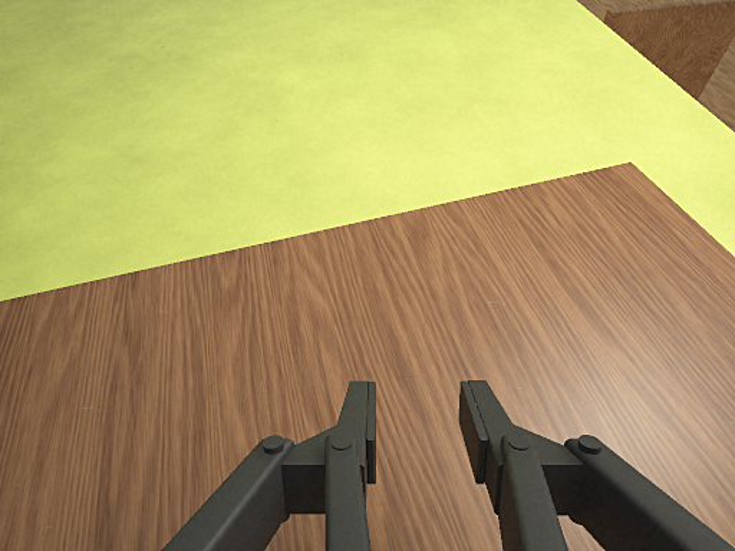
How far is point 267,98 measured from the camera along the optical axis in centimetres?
35.1

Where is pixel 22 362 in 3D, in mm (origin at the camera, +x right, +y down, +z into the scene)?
(-161, 40, 205)

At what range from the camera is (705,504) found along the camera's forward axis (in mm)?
159

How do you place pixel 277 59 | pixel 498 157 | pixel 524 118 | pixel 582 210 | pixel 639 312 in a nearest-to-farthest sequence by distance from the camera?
pixel 639 312
pixel 582 210
pixel 498 157
pixel 524 118
pixel 277 59

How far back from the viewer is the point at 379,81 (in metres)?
0.362

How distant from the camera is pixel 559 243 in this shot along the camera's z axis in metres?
0.241

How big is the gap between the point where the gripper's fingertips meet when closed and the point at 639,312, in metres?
0.144

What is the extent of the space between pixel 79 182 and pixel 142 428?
0.191 meters

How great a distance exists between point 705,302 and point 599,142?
13.5cm

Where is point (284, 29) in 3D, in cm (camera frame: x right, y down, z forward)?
(-8.1, -24.1, 43.2)

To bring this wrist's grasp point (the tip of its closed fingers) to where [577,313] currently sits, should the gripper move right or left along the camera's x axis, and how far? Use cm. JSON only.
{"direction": "right", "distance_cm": 8.7}

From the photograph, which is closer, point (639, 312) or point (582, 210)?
point (639, 312)

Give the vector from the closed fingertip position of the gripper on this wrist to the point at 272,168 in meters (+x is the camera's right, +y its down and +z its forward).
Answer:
(-0.078, -0.107, 0.166)

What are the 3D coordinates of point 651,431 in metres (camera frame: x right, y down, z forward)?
(0.113, 0.062, 0.176)

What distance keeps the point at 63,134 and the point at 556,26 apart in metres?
0.433

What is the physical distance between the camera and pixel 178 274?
23.6cm

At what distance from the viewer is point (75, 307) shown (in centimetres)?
22.4

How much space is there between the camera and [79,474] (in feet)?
0.567

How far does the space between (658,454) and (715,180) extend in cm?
19.3

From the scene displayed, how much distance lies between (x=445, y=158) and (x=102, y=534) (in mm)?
264

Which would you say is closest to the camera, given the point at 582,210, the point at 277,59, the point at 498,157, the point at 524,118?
the point at 582,210

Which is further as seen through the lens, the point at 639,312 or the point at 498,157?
the point at 498,157

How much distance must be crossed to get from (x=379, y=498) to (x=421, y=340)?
0.070 m

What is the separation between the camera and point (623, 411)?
0.596 feet

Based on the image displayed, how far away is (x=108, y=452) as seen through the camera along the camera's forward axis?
17.8 cm
